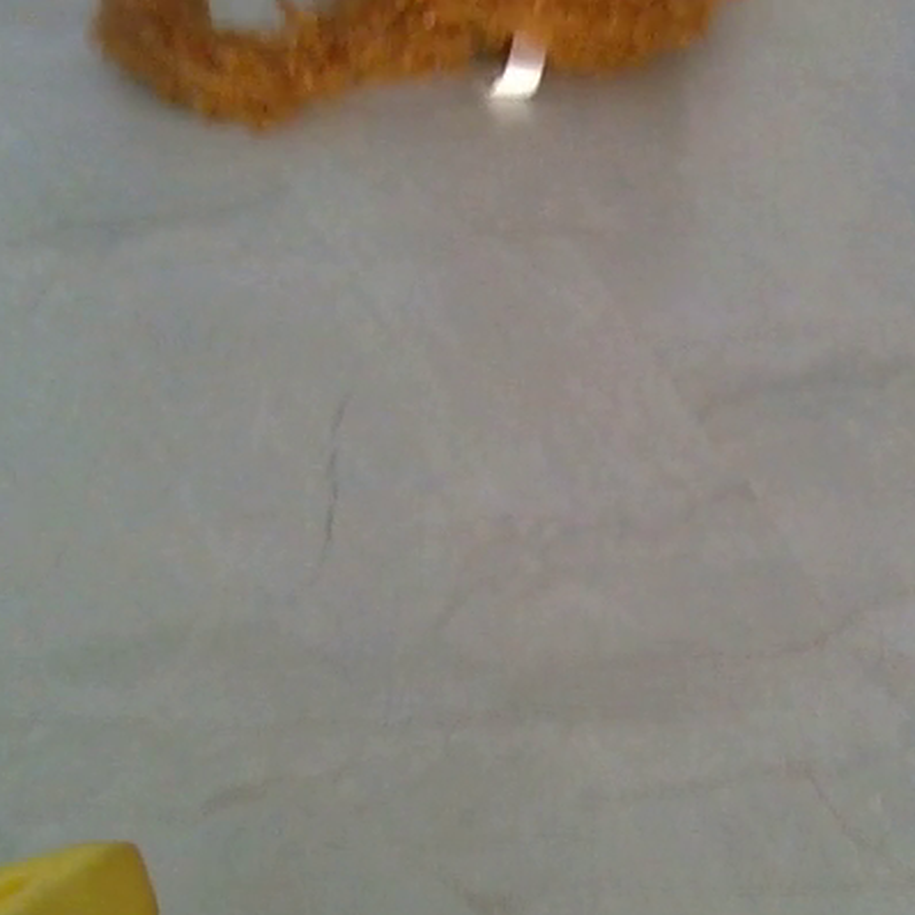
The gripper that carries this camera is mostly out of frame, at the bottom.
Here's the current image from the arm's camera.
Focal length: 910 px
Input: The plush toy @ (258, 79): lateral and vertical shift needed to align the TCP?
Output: Left 85 millimetres; up 79 millimetres.
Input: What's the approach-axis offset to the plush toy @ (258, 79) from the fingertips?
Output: 186 millimetres.
